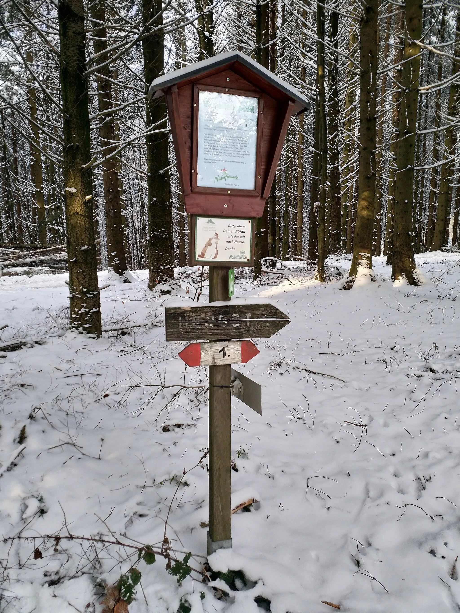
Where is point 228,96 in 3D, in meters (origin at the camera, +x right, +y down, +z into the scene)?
(-0.01, -1.18, 1.91)

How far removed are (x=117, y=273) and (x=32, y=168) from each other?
12354 mm

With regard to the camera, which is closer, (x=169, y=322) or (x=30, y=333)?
(x=169, y=322)

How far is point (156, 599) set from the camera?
190 centimetres

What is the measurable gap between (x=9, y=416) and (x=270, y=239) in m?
11.8

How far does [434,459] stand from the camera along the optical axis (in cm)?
284

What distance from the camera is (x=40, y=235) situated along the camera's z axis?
16.7 m

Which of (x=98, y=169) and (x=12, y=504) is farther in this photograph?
(x=98, y=169)

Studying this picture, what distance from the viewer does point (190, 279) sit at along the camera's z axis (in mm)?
10961

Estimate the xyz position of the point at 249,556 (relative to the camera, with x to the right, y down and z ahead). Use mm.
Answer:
(125, 1608, 2184)

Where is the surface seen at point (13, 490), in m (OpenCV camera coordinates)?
(-1.54, 1.31, 2.42)

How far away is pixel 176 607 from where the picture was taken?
6.14ft

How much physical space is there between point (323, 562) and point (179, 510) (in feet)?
3.40

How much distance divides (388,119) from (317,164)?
8708mm

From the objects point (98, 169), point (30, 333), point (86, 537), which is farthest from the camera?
point (98, 169)

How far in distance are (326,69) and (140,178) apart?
49.4 ft

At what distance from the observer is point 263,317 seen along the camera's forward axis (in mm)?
2033

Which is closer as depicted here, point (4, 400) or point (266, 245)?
point (4, 400)

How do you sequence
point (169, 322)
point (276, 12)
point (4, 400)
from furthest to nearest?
point (276, 12)
point (4, 400)
point (169, 322)

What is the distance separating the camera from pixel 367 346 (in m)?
5.39

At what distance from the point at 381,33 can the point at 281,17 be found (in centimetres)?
465

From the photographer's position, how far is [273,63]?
10.1 m

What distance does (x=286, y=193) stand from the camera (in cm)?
1938
